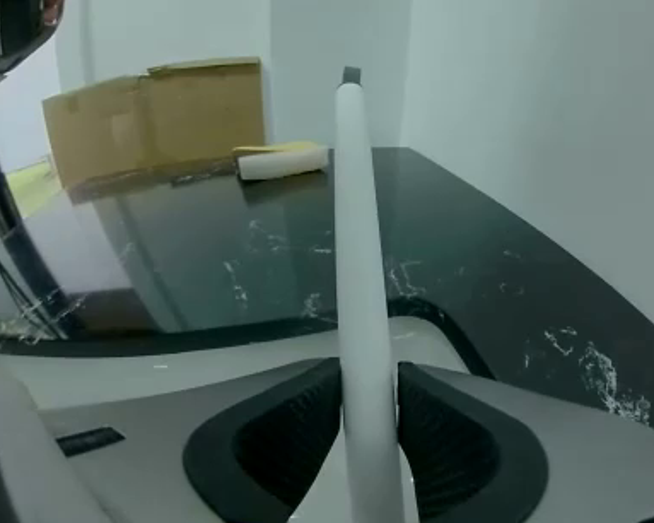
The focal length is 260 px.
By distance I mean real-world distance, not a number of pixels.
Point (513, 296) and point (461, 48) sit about 318 mm from each other.
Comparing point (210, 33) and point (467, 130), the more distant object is point (210, 33).
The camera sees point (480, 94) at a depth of 241 mm.
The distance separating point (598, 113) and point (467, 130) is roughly 178 mm.
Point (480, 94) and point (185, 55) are 869 mm apart.
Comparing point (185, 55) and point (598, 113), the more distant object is point (185, 55).
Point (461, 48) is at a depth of 238 mm.
